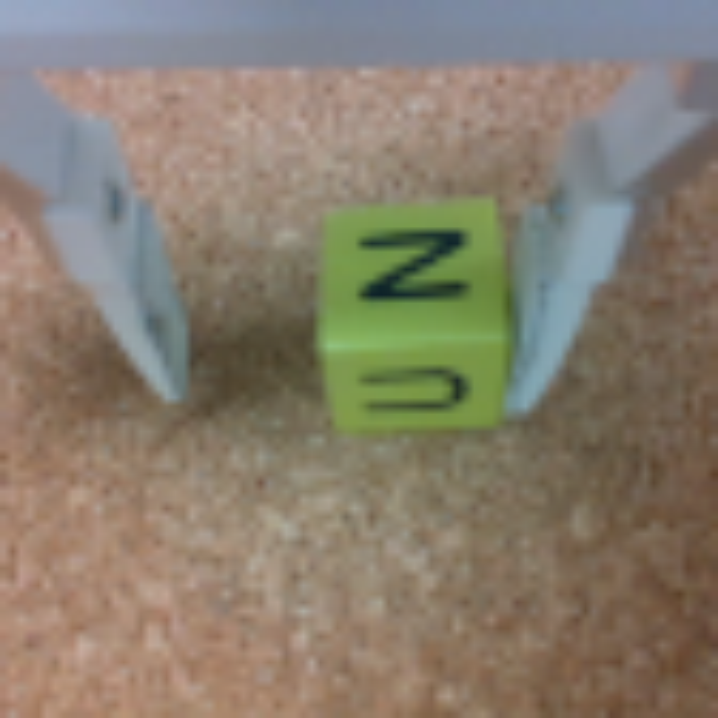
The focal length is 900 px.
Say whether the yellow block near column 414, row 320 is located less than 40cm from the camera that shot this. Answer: yes
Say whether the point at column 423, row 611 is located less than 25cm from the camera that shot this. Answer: yes
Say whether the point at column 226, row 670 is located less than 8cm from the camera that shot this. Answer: no
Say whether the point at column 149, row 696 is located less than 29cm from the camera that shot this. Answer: yes
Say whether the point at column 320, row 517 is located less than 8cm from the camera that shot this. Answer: no
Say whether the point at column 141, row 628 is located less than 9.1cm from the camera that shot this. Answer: no
